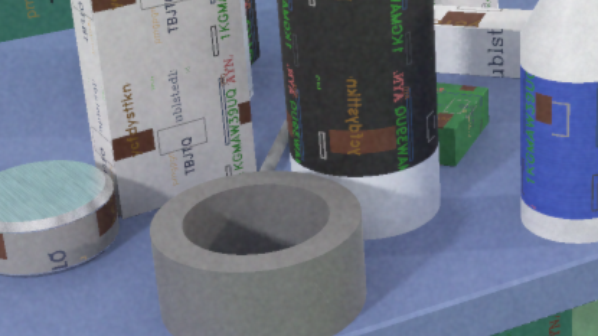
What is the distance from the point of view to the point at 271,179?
68.7 centimetres

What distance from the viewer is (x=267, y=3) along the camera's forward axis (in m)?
1.115

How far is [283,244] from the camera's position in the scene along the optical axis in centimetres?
69.8

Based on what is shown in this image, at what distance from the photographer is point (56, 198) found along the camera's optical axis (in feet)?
2.351

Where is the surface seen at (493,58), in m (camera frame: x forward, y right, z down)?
(0.915, 0.144, -0.081)

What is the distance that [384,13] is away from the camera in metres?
0.660

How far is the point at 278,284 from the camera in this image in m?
0.605

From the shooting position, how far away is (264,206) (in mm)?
689

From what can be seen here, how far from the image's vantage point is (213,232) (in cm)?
68.5

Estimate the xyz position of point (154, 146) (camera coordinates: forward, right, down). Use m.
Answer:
(0.755, -0.086, -0.013)

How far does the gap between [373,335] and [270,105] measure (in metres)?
0.301
